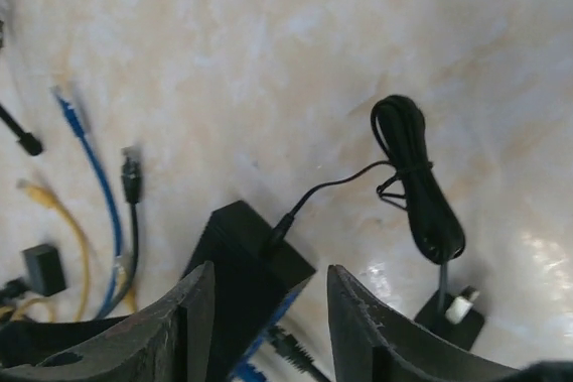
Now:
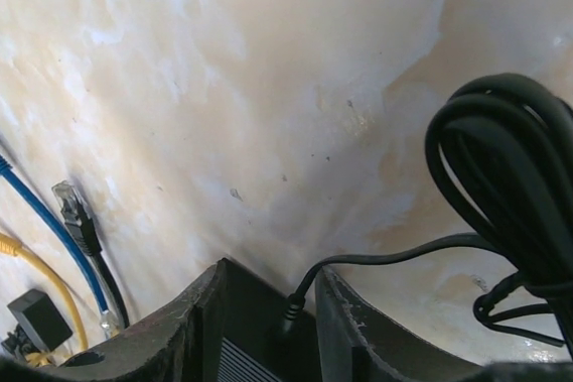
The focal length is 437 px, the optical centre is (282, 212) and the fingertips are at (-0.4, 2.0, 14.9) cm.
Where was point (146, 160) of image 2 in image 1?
[201, 139]
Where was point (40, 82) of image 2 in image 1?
[142, 78]
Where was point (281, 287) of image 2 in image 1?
[271, 221]
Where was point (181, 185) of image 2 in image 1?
[220, 157]
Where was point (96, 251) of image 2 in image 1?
[135, 201]
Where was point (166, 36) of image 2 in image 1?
[241, 68]
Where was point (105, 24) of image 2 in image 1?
[206, 54]
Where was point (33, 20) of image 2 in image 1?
[155, 42]
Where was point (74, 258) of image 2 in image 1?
[107, 211]
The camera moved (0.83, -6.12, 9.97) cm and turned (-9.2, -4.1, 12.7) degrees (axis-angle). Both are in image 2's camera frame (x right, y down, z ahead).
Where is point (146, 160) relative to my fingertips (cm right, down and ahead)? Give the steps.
Same point in image 1: (201, 139)
Lens distortion: small
Corrected for the turn = (201, 139) rotated by (9.2, 4.1, -12.7) degrees = (208, 83)
Shift in y = 83 - 160 = -77 px
Pixels from centre = 83 - 212 = -129 px
Depth = (focal length * move down - pixels from centre * move ahead) / shift = (437 * (-6.12) - (-129) * 9.97) / (-77) = (-2674.44 - (-1286.13)) / (-77) = -1388.31 / (-77) = 18.0 cm
Right of the camera = (x - centre x) * depth / focal length = (146 - 282) * 18.0 / 437 = -5.6 cm
Down from the camera = (y - centre y) * depth / focal length = (160 - 212) * 18.0 / 437 = -2.1 cm
From the fingertips = (right, down, depth) - fingertips = (-5.6, -2.1, 18.0) - (-0.4, 2.0, 14.9) = (-5.2, -4.1, 3.1) cm
Between the fingers? no
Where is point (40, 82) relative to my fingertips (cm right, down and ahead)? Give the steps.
Same point in image 1: (142, 78)
Lens distortion: small
Corrected for the turn = (142, 78) rotated by (9.2, 4.1, -12.7) degrees = (134, 34)
Shift in x = 134 - 40 = 94 px
Pixels from centre = 134 - 282 = -148 px
Depth = (focal length * move right - pixels from centre * move ahead) / shift = (437 * 0.83 - (-148) * 9.97) / 94 = (362.71 - (-1475.56)) / 94 = 1838.27 / 94 = 19.6 cm
Right of the camera ~ -11.0 cm
Down from the camera ~ -5.9 cm
From the fingertips = (right, down, depth) - fingertips = (-11.0, -5.9, 19.6) - (-0.4, 2.0, 14.9) = (-10.6, -7.9, 4.7) cm
Between the fingers? no
